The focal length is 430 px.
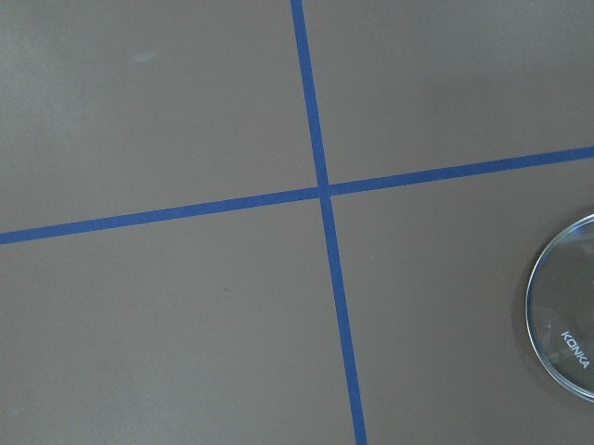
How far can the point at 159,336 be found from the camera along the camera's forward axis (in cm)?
39.1

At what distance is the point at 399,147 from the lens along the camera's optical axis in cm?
38.8

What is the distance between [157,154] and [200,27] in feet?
0.398

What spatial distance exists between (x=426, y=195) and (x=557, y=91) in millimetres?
150

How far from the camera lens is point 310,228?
1.276 ft

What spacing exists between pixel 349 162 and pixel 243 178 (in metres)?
0.097

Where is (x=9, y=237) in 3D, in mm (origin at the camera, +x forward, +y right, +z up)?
(392, -262, -12)

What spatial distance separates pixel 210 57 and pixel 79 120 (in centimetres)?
13.2

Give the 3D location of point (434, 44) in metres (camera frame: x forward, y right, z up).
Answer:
(0.387, 0.124, 0.161)

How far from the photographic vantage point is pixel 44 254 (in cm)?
39.2

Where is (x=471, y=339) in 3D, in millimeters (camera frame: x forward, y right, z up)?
(388, 158, -104)

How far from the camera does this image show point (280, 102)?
1.275 feet

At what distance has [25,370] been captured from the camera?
39.2 centimetres

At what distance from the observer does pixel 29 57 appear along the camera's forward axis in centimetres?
39.1

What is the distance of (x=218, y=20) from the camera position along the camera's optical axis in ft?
1.275

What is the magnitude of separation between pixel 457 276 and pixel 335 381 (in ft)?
0.475

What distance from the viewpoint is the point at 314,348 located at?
1.277ft

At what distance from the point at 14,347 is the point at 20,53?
0.883 ft
